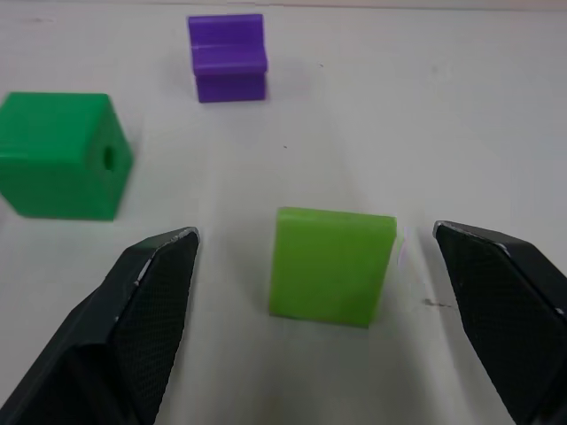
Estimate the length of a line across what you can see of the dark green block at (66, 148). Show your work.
True size: about 4.0 cm
Opposite edges: (66, 94), (66, 218)
Size in pixels = 218 - 94 = 124 px
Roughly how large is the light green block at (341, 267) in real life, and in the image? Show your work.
True size: about 2.9 cm
Opposite edges: (272, 260), (384, 272)
Size in pixels = sqrt((384 - 272)^2 + (272 - 260)^2) = 113 px
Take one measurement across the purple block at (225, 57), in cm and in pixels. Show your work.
True size: about 3.3 cm
Opposite edges: (192, 59), (266, 56)
Size in pixels = sqrt((266 - 192)^2 + (59 - 56)^2) = 74 px
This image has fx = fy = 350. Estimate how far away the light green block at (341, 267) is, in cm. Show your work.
Depth = focal length * true size / size in pixels = 350 * 2.9 / 113 = 9.0 cm
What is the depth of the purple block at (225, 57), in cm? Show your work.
Depth = focal length * true size / size in pixels = 350 * 3.3 / 74 = 15.6 cm
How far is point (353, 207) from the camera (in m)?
0.126
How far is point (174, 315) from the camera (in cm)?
7.9
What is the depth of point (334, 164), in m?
0.141
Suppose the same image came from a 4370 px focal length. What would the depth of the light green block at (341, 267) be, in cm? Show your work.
Depth = focal length * true size / size in pixels = 4370 * 2.9 / 113 = 112.2 cm
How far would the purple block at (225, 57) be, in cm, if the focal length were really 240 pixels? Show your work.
Depth = focal length * true size / size in pixels = 240 * 3.3 / 74 = 10.7 cm
